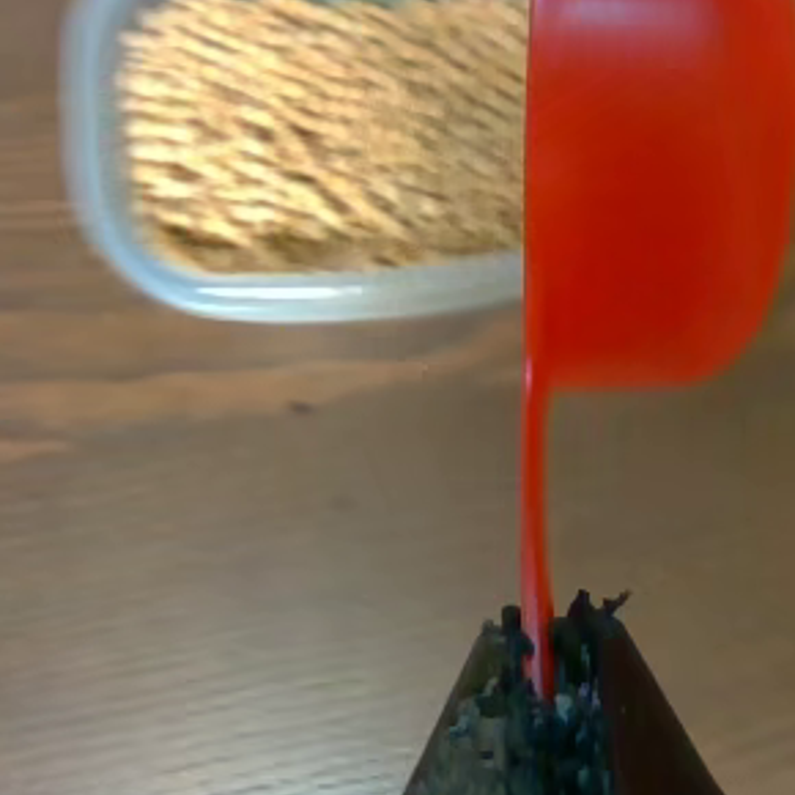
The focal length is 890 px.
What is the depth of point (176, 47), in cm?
26.7
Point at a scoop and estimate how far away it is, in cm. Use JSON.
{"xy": [662, 75], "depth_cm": 8.9}
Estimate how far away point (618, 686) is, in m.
0.073
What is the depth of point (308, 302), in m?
0.246
